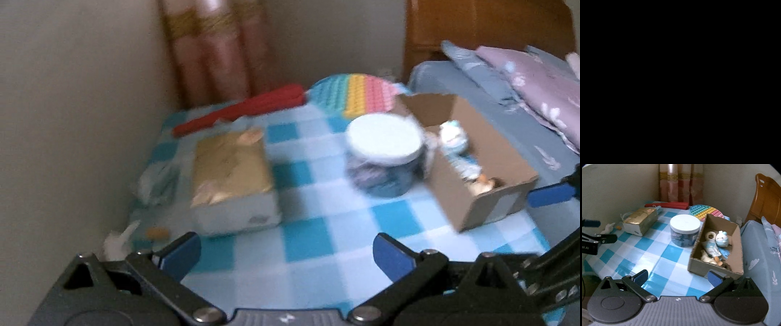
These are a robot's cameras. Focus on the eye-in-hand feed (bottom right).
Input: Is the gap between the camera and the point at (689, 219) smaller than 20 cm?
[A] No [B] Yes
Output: [A] No
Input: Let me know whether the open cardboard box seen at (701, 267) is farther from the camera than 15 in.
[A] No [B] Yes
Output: [A] No
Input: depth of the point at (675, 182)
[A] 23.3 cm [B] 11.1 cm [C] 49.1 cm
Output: [C] 49.1 cm
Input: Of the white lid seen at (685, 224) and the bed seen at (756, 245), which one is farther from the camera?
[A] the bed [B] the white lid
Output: [A] the bed
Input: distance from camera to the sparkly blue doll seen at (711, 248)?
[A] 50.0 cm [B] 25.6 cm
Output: [B] 25.6 cm
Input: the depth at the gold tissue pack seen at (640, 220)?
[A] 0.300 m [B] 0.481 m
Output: [A] 0.300 m
